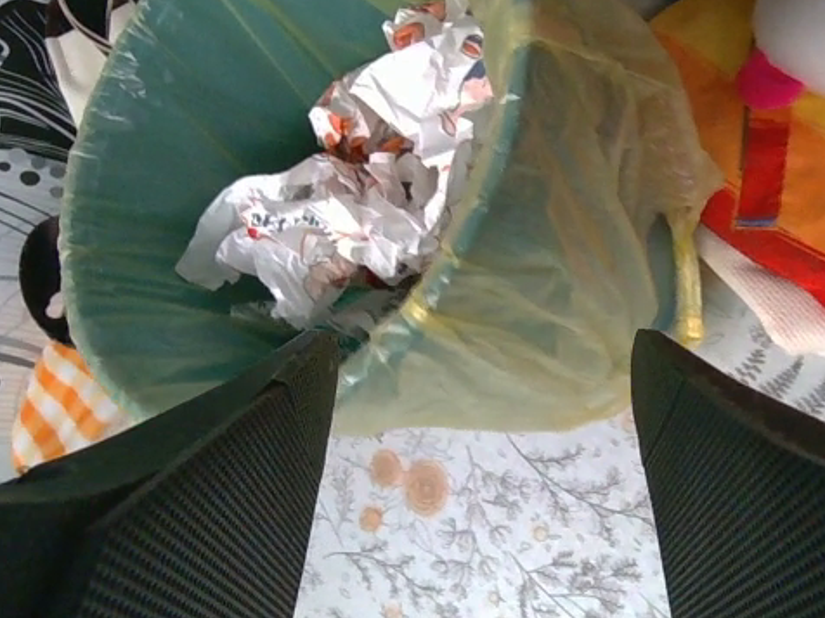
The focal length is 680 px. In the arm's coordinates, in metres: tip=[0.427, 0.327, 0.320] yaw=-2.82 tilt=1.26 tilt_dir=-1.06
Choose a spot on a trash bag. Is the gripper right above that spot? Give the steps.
Trash bag: at (510, 338)
Where the gripper would land: (745, 427)
Offset right in the picture ≈ -0.031 m
Offset up in the picture ≈ 0.017 m
Picture right, in the arm's axes = (cos(yaw), sin(yaw)) = (cos(-2.82), sin(-2.82)) = (-0.949, -0.316)
Picture up, in the arm's axes = (-sin(yaw), cos(yaw)) = (0.316, -0.949)
Move = offset right × picture right + offset up × picture up = -0.031 × (-0.949, -0.316) + 0.017 × (0.316, -0.949) = (0.035, -0.006) m
Goal = tip + move = (0.427, 0.327) + (0.035, -0.006) = (0.462, 0.321) m
Length of the move = √(0.035² + (-0.006)²) = 0.036 m
Lined up (within 0.02 m)? 0.036 ≥ 0.02, so no
